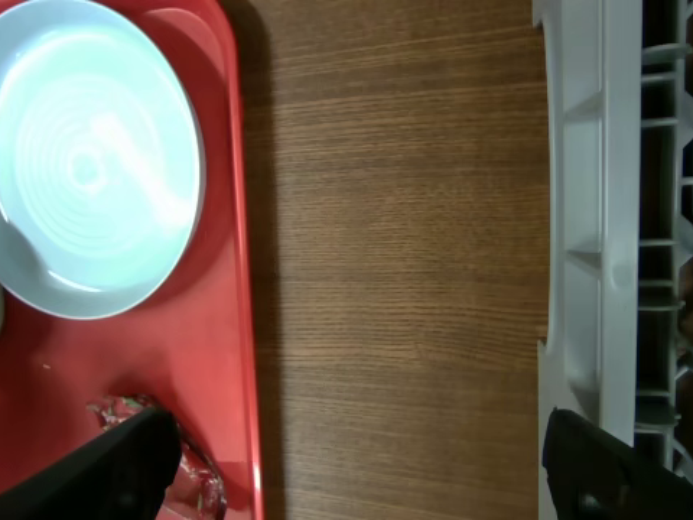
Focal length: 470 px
Estimate how far pixel (178, 301) lies from pixel (621, 188) in the physical scene. [mm] -> 251
Figure out the depth difference between pixel (75, 110) and the closer pixel (602, 64)
[mm] -> 163
Can you tell me whether pixel (621, 188) or pixel (218, 250) is closer to the camera? -> pixel (621, 188)
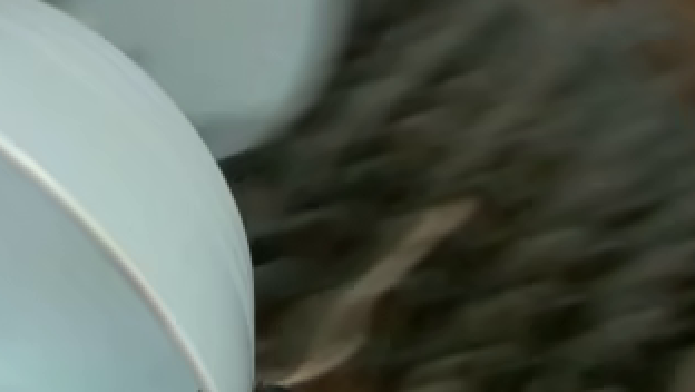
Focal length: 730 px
Estimate how far pixel (464, 67) lies from pixel (680, 41) in the physical scene. [mm] -> 139
Can you tell me whether pixel (491, 357) or pixel (464, 67) is closer to the camera? -> pixel (491, 357)
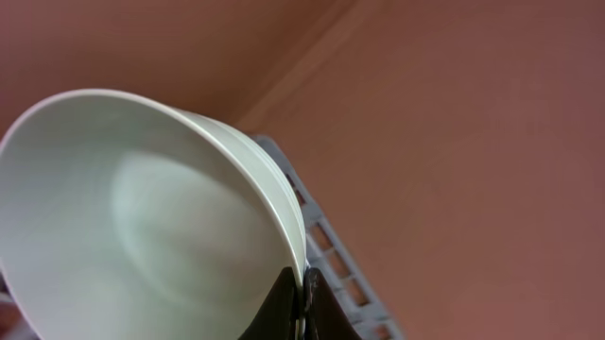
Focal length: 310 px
Estimate how far pixel (478, 308) lies from pixel (350, 16) in the physical scene. [mm] -> 446
Can you tell me whether pixel (127, 281) or pixel (478, 308) is closer to the camera? -> pixel (127, 281)
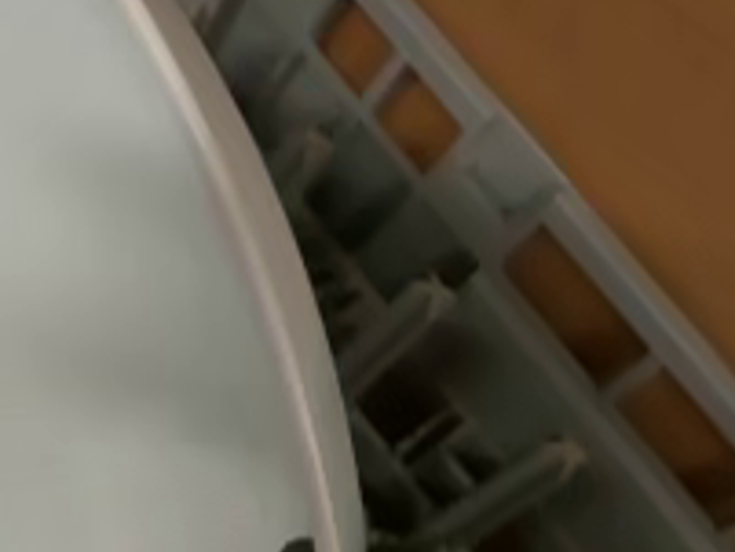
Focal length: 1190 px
Estimate how far pixel (572, 221) lies from pixel (711, 429) in the physical scene. [mm] -> 70
Can you tell me whether pixel (707, 20) or pixel (148, 488) is closer to the camera? -> pixel (148, 488)
